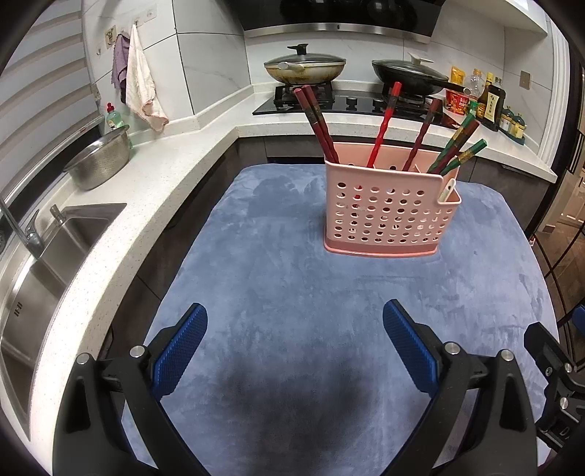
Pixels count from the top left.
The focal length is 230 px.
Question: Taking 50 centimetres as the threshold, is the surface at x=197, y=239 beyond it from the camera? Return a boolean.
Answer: false

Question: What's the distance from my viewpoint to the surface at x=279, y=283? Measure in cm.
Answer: 30.1

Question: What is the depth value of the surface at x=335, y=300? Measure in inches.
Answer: 10.9

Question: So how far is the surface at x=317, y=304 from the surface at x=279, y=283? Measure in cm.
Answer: 6.1

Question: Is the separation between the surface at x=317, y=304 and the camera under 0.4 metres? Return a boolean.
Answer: true

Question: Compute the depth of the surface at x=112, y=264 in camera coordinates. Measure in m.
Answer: 0.261

